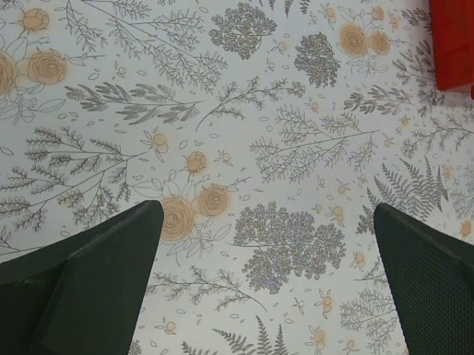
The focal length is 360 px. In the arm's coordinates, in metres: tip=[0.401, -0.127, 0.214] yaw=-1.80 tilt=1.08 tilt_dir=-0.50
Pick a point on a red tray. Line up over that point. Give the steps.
Red tray: pixel (461, 51)
Going straight down, the gripper lands at: (169, 211)
Offset right in the image ≈ 0.323 m
Offset up in the image ≈ 0.196 m
Image right, in the arm's axes = (cos(yaw), sin(yaw)) = (cos(-1.80), sin(-1.80)) = (-0.227, -0.974)
Image up, in the arm's axes = (-sin(yaw), cos(yaw)) = (0.974, -0.227)
Move = offset right * image right + offset up * image up = 0.323 * (-0.227, -0.974) + 0.196 * (0.974, -0.227) = (0.118, -0.359) m
New position = tip + move = (0.401, -0.127) + (0.118, -0.359) = (0.519, -0.486) m
Distance to move = sqrt(0.118^2 + (-0.359)^2) = 0.378 m
Lined up already (within 0.02 m)? 0.378 >= 0.02, so no
